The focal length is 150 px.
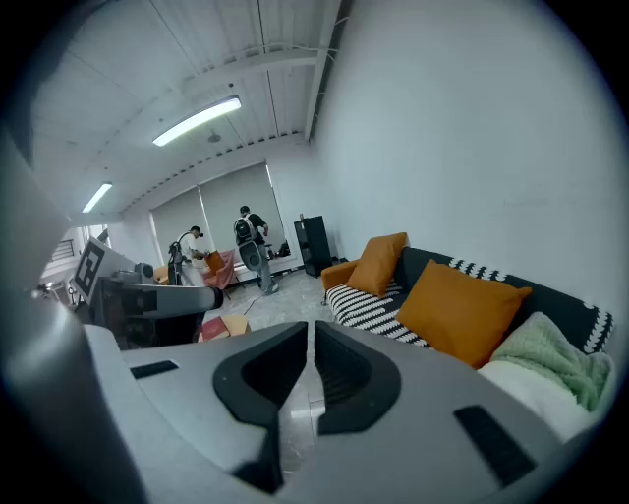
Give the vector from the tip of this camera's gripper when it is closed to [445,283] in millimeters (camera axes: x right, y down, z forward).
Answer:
(622, 104, 452)

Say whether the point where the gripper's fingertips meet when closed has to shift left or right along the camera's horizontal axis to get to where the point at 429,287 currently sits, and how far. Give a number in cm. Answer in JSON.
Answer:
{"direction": "right", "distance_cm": 57.4}

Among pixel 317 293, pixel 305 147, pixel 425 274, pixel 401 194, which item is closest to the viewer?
pixel 425 274

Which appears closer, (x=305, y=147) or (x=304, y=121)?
(x=304, y=121)

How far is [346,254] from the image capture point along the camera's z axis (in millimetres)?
2737

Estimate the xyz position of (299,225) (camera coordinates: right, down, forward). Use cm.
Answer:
(-25.5, -41.0, 258.6)

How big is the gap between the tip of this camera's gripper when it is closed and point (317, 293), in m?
2.045

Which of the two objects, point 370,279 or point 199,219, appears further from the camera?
point 199,219

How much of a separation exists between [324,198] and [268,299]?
218.9cm

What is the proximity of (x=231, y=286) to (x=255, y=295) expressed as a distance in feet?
3.174

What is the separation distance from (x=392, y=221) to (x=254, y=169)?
2968mm

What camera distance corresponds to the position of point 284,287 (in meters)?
2.505

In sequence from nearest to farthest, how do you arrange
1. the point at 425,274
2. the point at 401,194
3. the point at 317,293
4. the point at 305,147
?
1. the point at 425,274
2. the point at 401,194
3. the point at 317,293
4. the point at 305,147

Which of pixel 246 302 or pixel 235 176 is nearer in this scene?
pixel 246 302

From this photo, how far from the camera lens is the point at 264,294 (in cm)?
240.9

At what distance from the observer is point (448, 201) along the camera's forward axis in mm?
616

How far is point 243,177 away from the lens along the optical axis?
287.3 centimetres

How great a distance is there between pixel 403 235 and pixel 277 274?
266.6cm

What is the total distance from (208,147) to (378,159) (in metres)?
2.980

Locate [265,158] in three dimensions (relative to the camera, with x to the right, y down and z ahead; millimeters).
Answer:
(-993, -1871, 2755)

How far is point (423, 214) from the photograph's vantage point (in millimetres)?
830

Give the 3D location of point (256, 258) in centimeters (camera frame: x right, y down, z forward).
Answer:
(-89.9, 14.0, 224.1)

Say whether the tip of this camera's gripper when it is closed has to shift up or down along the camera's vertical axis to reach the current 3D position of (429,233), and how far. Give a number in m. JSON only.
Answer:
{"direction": "up", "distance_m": 0.152}

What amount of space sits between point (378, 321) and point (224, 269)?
2764mm

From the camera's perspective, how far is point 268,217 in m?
3.081

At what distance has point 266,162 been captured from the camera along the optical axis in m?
2.775

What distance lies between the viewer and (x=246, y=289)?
2.789 metres
